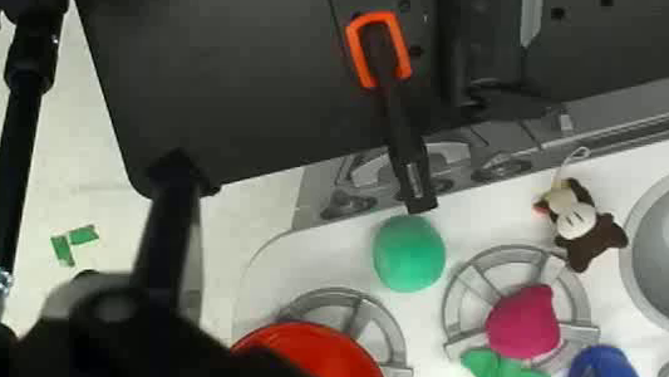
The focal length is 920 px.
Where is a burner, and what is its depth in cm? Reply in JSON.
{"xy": [331, 307], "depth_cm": 89.8}
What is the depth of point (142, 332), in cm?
11.0
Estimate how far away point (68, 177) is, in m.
1.400
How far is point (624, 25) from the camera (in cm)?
50.6
